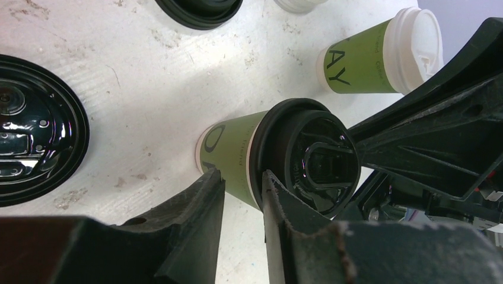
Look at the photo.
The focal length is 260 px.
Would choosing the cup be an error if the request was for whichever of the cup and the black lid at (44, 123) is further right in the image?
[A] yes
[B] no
[B]
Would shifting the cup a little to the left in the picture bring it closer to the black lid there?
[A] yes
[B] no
[A]
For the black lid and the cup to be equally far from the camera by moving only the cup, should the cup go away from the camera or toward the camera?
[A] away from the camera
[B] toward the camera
[B]
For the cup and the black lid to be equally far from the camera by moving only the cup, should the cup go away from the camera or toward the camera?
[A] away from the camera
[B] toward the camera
[B]
